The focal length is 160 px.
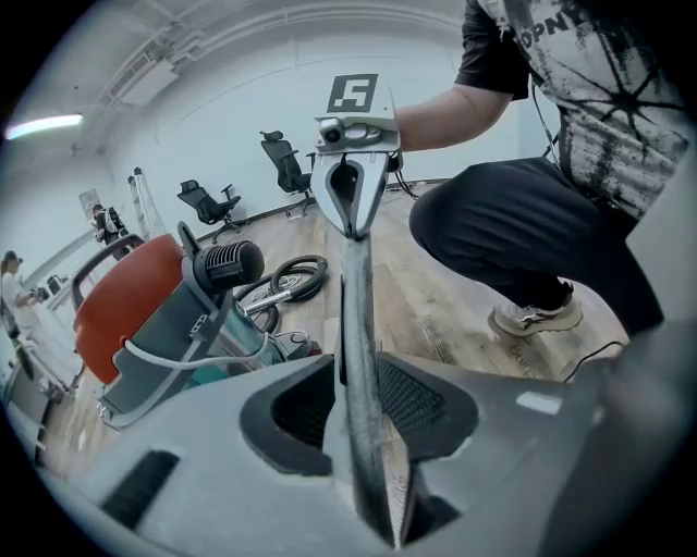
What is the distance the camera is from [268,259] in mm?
1080

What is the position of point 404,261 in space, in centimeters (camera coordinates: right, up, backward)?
(24.5, 7.1, -78.1)

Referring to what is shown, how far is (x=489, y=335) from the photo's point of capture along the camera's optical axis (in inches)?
15.48

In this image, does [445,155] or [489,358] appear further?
[445,155]

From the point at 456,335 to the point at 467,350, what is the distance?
0.183 feet

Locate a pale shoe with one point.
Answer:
(534, 316)

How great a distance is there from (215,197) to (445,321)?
3476 mm

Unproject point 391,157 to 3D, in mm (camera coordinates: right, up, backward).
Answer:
(46, 149, -177)

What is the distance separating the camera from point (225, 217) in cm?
214.3

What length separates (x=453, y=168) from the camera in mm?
2409

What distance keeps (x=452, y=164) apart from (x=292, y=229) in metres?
2.947

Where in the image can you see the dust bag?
(356, 294)

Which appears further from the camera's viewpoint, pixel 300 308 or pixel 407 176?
pixel 407 176

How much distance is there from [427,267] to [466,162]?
3182 mm

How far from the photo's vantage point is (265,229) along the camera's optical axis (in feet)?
6.096

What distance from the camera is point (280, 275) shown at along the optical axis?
2.543ft

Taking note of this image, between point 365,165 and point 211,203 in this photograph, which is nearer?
point 365,165

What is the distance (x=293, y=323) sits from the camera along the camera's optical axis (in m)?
0.568

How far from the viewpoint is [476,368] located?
0.335 metres
